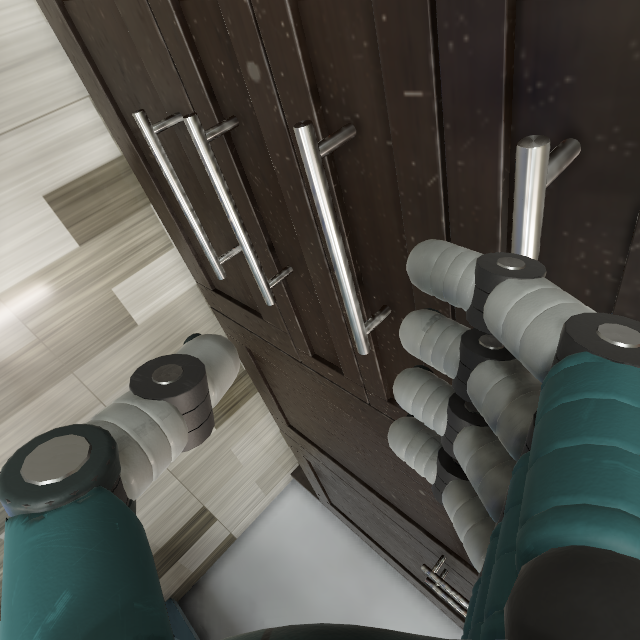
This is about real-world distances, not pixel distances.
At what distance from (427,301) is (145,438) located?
10.65 inches

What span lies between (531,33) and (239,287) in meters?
0.523

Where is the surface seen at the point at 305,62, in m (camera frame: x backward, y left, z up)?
(-0.276, 0.009, 0.166)

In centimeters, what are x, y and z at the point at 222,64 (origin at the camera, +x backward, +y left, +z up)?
(-34.5, 7.9, 20.6)

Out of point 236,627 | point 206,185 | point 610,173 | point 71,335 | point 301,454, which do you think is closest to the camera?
point 610,173

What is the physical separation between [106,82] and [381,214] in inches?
16.79

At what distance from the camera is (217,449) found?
3.895 ft

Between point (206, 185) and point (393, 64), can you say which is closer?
point (393, 64)

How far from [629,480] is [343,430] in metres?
0.714

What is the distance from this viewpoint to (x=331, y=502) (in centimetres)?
128.5

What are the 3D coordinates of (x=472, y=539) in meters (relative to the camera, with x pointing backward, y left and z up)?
(-0.121, -0.043, -0.062)

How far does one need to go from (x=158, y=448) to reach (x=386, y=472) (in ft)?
2.200

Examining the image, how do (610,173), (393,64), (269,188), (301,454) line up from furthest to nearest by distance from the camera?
(301,454)
(269,188)
(393,64)
(610,173)

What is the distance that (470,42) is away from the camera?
0.196m

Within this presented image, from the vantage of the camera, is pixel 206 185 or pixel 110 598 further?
pixel 206 185

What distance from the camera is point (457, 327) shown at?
124 millimetres

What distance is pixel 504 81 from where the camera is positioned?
7.74 inches

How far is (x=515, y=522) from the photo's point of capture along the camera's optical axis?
7.4cm

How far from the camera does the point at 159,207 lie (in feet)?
2.165

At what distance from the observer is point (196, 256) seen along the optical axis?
2.290 ft

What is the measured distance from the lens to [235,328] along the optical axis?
789 mm

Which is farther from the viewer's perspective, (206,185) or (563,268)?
(206,185)

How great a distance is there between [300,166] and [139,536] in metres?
0.309
